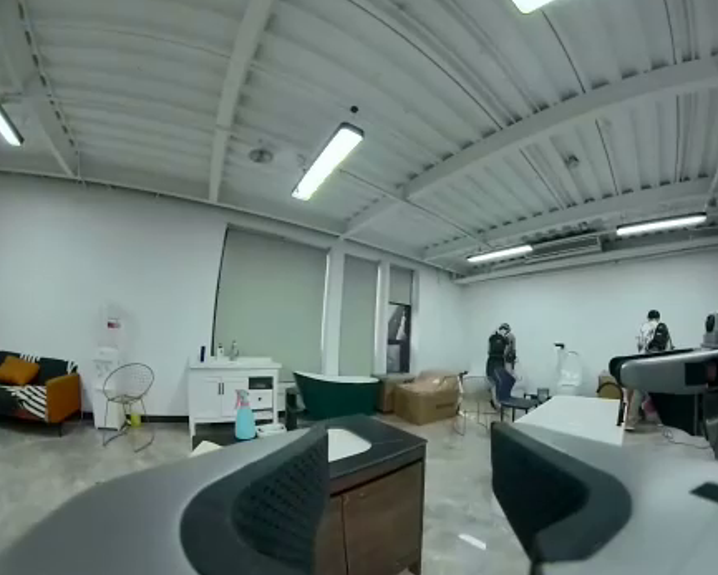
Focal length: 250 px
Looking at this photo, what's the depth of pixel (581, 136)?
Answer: 4.7ft.
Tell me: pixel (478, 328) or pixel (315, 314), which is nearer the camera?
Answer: Pixel (315, 314).
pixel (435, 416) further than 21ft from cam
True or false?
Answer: False.
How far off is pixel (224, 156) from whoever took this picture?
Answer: 7.9ft.
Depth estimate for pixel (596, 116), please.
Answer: 3.5ft.
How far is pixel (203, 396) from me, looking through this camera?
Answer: 7.7ft.
